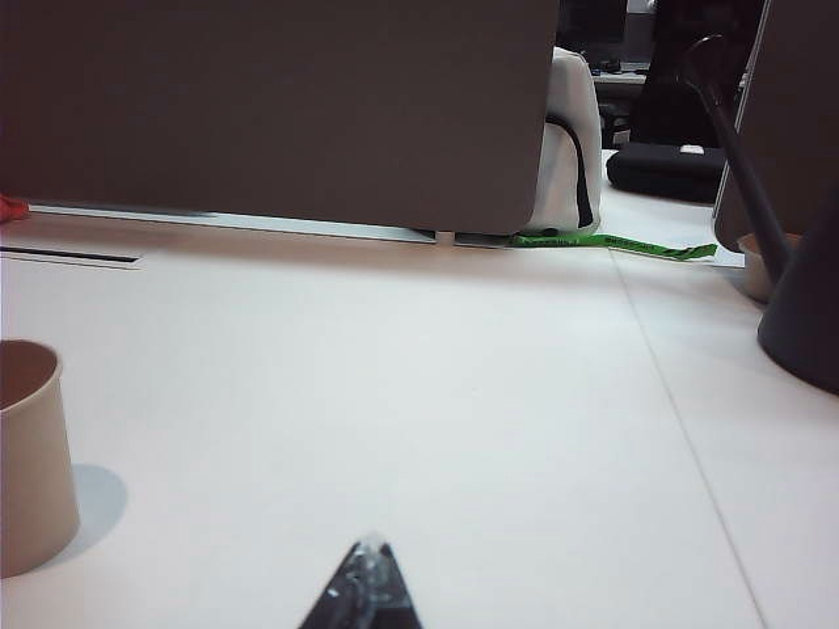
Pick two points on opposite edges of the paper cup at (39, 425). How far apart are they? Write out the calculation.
Real span ≈ 10.6 cm
Endpoints: (39, 343), (39, 565)
Apparent span = 565 - 343 = 222 px
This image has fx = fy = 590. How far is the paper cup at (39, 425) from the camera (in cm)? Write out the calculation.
Distance = focal length * real span / apparent span = 590 * 10.6 / 222 = 28.2 cm
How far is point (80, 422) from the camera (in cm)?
38.6
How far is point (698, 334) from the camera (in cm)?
53.7
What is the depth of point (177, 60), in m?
0.661
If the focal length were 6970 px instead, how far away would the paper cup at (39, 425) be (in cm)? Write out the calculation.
Distance = focal length * real span / apparent span = 6970 * 10.6 / 222 = 332.8 cm
